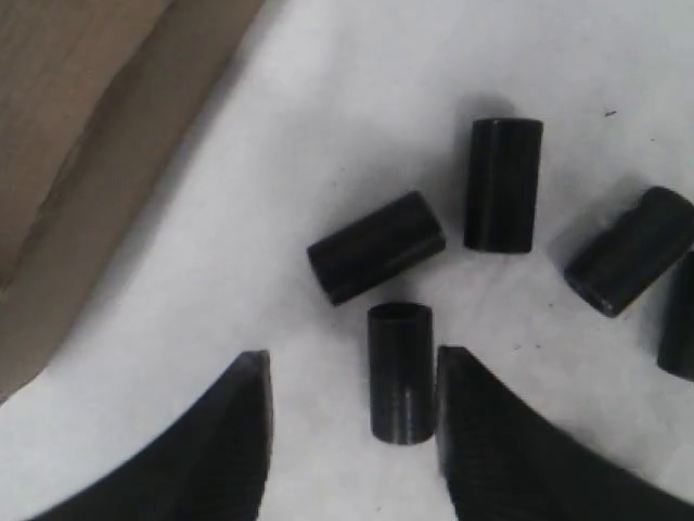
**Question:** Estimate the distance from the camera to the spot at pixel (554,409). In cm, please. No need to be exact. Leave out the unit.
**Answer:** 17

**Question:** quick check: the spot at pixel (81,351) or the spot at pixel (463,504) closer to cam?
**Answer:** spot at pixel (463,504)

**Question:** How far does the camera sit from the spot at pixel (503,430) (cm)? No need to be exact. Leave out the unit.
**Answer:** 8

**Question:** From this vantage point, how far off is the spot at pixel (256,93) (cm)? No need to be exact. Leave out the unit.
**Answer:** 15

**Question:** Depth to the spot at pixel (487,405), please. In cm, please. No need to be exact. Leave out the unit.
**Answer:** 9

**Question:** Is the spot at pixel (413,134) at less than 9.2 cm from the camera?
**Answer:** No

